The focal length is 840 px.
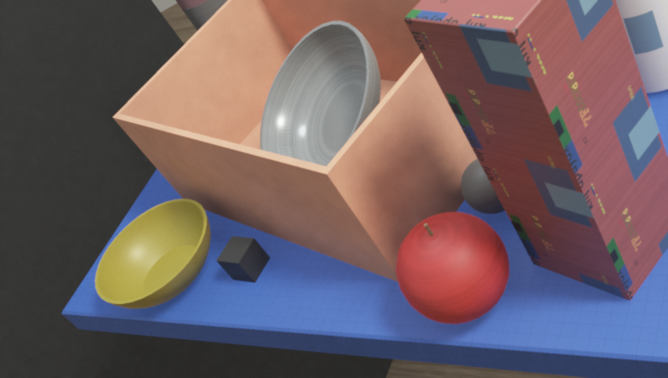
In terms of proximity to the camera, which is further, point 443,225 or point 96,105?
point 96,105

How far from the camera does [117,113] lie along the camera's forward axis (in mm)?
769

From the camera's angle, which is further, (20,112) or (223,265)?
(20,112)

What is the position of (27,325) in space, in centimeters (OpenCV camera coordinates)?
(-39.9, 17.8, 109.7)

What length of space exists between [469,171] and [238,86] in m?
0.321

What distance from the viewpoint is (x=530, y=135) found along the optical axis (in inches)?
17.74

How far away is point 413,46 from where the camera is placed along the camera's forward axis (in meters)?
0.741

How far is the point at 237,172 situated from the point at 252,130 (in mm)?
212

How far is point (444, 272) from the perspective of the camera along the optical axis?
52.6 centimetres

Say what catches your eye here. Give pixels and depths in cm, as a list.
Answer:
- bowl (155, 256): 78.9 cm
- block (243, 259): 69.3 cm

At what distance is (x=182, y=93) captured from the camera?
807 mm

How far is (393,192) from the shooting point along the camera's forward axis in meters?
0.597

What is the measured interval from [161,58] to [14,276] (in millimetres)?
409

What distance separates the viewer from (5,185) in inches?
42.45

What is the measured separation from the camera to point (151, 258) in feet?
2.588

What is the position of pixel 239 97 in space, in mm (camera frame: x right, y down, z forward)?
(-96, -93, 851)

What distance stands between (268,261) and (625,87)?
1.159ft

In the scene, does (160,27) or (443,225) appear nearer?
(443,225)
